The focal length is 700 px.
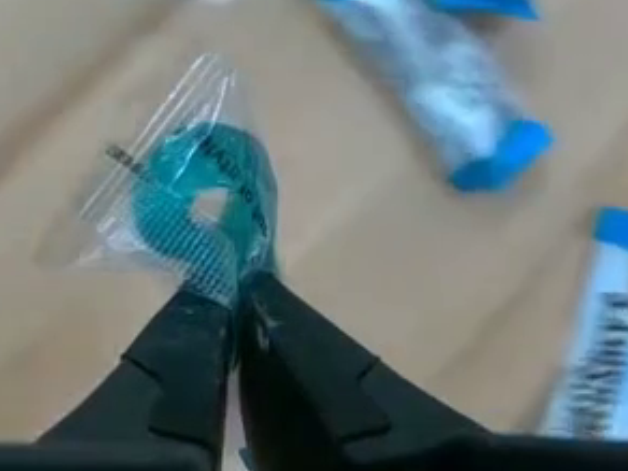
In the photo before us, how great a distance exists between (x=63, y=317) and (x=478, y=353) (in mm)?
145

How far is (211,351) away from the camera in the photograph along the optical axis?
77 mm

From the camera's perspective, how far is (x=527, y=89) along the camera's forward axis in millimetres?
254

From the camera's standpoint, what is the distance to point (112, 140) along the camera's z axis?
8.63 inches

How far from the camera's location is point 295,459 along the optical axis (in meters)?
0.07

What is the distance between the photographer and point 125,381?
68 millimetres

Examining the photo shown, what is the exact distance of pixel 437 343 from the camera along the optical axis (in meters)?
0.26

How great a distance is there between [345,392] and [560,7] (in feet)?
0.72

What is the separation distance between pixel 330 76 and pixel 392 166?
37 millimetres

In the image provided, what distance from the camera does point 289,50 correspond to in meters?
0.23

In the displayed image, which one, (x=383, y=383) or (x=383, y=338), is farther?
(x=383, y=338)

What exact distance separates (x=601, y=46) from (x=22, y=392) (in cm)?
23.1

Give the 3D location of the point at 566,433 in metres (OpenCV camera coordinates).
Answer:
(0.083, 0.066, 0.262)

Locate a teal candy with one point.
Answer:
(205,198)

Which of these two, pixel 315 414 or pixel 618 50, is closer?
pixel 315 414

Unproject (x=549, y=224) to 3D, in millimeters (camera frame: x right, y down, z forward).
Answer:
(79, -4, 262)

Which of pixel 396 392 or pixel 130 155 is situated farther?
pixel 130 155

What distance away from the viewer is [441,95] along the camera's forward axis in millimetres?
228
